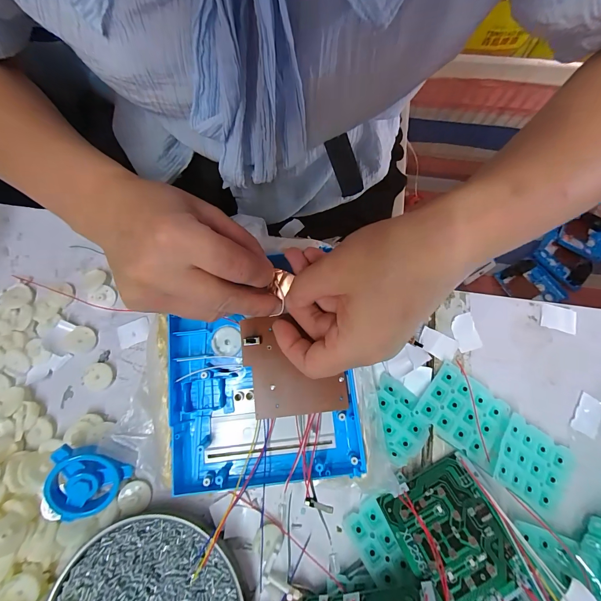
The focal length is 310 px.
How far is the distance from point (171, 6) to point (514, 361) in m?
0.342

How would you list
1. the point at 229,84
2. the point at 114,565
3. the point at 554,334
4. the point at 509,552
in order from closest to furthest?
the point at 229,84
the point at 509,552
the point at 114,565
the point at 554,334

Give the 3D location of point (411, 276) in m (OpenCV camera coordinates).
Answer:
(0.055, -0.013, 0.155)

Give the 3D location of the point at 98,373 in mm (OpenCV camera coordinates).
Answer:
(-175, 60, 267)

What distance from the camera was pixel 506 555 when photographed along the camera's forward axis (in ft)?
0.681

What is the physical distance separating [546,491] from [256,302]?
25.2 centimetres

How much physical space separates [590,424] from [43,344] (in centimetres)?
45.4

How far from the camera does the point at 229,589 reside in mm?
236

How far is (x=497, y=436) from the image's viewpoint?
24.3cm

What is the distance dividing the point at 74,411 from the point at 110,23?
287 millimetres

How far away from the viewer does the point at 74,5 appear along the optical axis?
160 mm

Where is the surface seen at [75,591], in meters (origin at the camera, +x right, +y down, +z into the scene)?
(-0.155, 0.197, 0.224)

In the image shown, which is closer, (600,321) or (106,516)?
(106,516)

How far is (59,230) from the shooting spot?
29.7 cm

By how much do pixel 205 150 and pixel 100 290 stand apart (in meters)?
0.159

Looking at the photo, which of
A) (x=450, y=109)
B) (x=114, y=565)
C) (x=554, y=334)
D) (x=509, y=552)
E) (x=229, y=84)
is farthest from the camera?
(x=450, y=109)

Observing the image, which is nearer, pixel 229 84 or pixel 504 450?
pixel 229 84

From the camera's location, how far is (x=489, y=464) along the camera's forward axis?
0.787 feet

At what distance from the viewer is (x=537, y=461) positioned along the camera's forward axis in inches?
9.54

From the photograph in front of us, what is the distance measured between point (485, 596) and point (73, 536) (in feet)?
0.914

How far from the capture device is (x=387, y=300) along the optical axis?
157mm

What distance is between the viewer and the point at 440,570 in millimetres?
208
